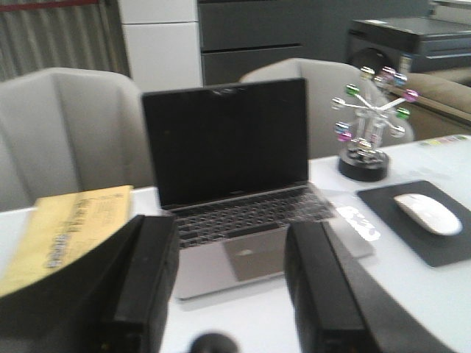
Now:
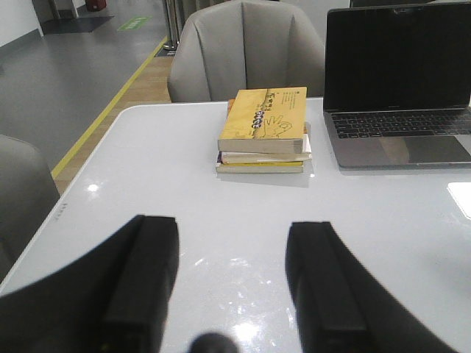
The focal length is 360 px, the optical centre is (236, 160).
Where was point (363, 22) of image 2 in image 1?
[185, 106]
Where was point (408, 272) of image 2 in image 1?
out of view
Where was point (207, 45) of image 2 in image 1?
[11, 129]
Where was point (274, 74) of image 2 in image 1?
[108, 154]
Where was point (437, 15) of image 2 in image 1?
[262, 95]
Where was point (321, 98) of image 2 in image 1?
[157, 188]
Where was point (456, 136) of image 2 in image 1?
hidden
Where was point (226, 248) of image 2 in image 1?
out of view
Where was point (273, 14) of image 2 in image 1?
[96, 87]
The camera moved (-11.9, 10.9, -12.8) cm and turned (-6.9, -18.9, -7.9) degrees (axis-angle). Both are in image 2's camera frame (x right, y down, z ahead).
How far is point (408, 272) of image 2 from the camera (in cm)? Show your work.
Same point in image 1: out of view, so can't triangulate
Depth ≈ 44.4 cm
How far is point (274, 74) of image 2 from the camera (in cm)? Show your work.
Same point in image 1: (108, 154)
Lens distortion: small
Corrected for the turn = (108, 154) rotated by (6.9, 18.9, 7.9) degrees = (236, 103)
Parallax in x = 236 − 274 = -38 px
Pixels from centre = 236 − 236 = 0 px
Depth = (focal length × move right − pixels from centre × move ahead) / parallax = (360 × (-11.9) − 0 × (-12.8)) / (-38) = (-4284 − 0) / (-38) = -4284 / (-38) = 112.7 cm
